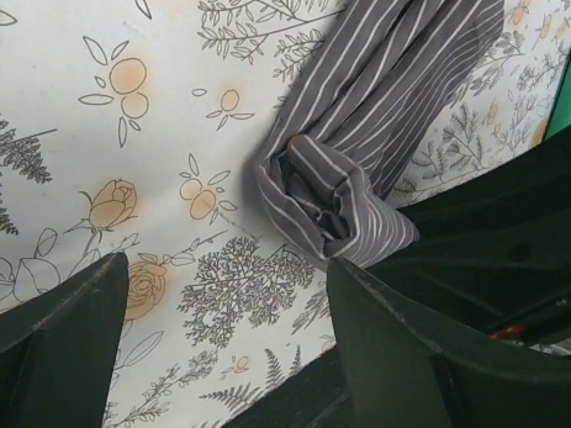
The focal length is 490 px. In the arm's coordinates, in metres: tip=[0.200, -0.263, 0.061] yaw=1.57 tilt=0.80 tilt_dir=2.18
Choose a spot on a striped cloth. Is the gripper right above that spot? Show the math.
Striped cloth: at (422, 19)
Going straight down, the gripper lands at: (151, 217)
Gap right in the picture ≈ 0.131 m
Gap up in the picture ≈ 0.064 m
Picture right, in the arm's axes = (cos(yaw), sin(yaw)) = (cos(1.57), sin(1.57)) = (0.001, 1.000)
Picture up, in the arm's axes = (-sin(yaw), cos(yaw)) = (-1.000, 0.001)
Move = gap right · picture right + gap up · picture up = 0.131 · (0.001, 1.000) + 0.064 · (-1.000, 0.001) = (-0.064, 0.131) m
Target = tip + move = (0.200, -0.263) + (-0.064, 0.131) = (0.136, -0.132) m
Distance to move = √((-0.064)² + 0.131²) = 0.146 m
Lined up (within 0.02 m)? 0.146 ≥ 0.02, so no
